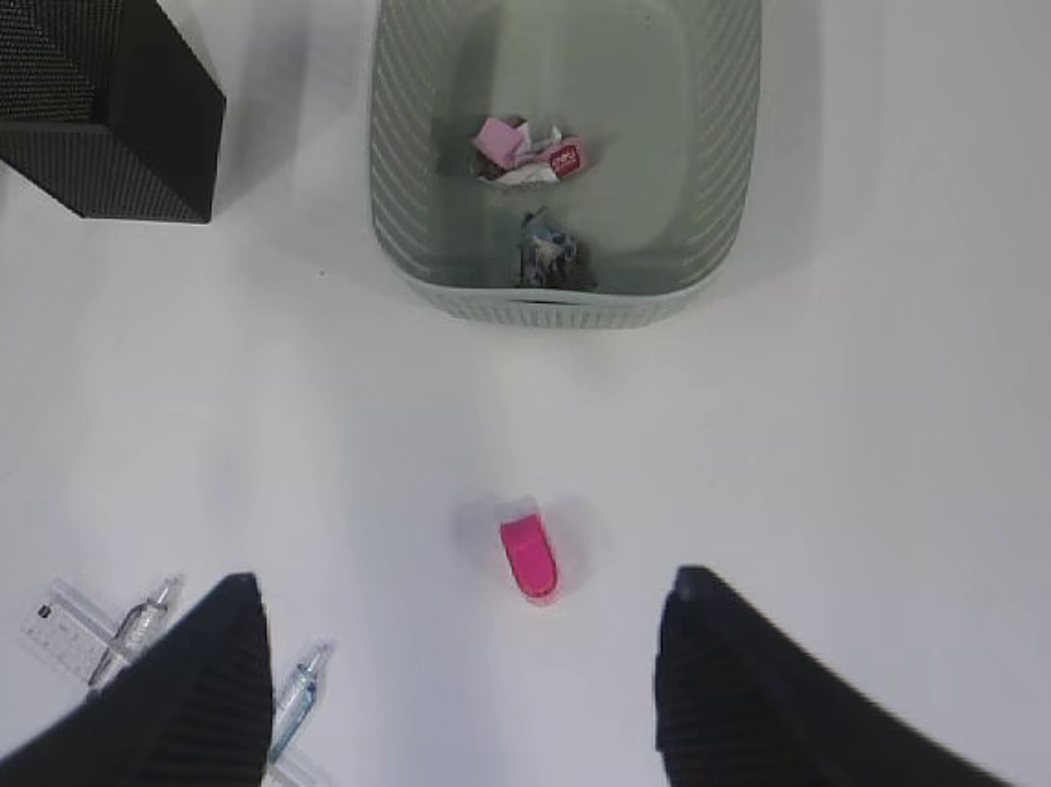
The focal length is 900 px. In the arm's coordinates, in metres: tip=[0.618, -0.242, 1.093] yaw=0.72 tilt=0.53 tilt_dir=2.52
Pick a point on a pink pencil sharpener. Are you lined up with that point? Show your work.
Pink pencil sharpener: pixel (531, 558)
Going straight down, the gripper lands at: (529, 520)
Error right in the picture ≈ 0.000 m
Error up in the picture ≈ -0.016 m
Picture right, in the arm's axes = (cos(yaw), sin(yaw)) = (cos(0.72), sin(0.72)) = (0.752, 0.659)
Picture up, in the arm's axes = (-sin(yaw), cos(yaw)) = (-0.659, 0.752)
Move = error right × picture right + error up × picture up = 0.000 × (0.752, 0.659) + (-0.016) × (-0.659, 0.752) = (0.011, -0.012) m
Goal = tip + move = (0.618, -0.242) + (0.011, -0.012) = (0.629, -0.254) m
Distance to move = √(0.011² + (-0.012)²) = 0.016 m
Lined up (within 0.02 m)? 0.016 < 0.02, so yes
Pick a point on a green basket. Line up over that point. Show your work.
Green basket: pixel (409, 221)
Going straight down, the gripper lands at: (529, 520)
Error right in the picture ≈ -0.055 m
Error up in the picture ≈ 0.140 m
Picture right, in the arm's axes = (cos(yaw), sin(yaw)) = (cos(0.72), sin(0.72)) = (0.752, 0.659)
Picture up, in the arm's axes = (-sin(yaw), cos(yaw)) = (-0.659, 0.752)
Move = error right × picture right + error up × picture up = -0.055 × (0.752, 0.659) + 0.140 × (-0.659, 0.752) = (-0.134, 0.069) m
Goal = tip + move = (0.618, -0.242) + (-0.134, 0.069) = (0.484, -0.173) m
Distance to move = √((-0.134)² + 0.069²) = 0.151 m
Lined up before the move (within 0.02 m)? 0.151 ≥ 0.02, so no
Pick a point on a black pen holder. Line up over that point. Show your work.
Black pen holder: pixel (85, 102)
Going straight down, the gripper lands at: (529, 520)
Error right in the picture ≈ -0.229 m
Error up in the picture ≈ 0.215 m
Picture right, in the arm's axes = (cos(yaw), sin(yaw)) = (cos(0.72), sin(0.72)) = (0.752, 0.659)
Picture up, in the arm's axes = (-sin(yaw), cos(yaw)) = (-0.659, 0.752)
Move = error right × picture right + error up × picture up = -0.229 × (0.752, 0.659) + 0.215 × (-0.659, 0.752) = (-0.314, 0.011) m
Goal = tip + move = (0.618, -0.242) + (-0.314, 0.011) = (0.304, -0.231) m
Distance to move = √((-0.314)² + 0.011²) = 0.314 m
Lined up before the move (within 0.02 m)? 0.314 ≥ 0.02, so no
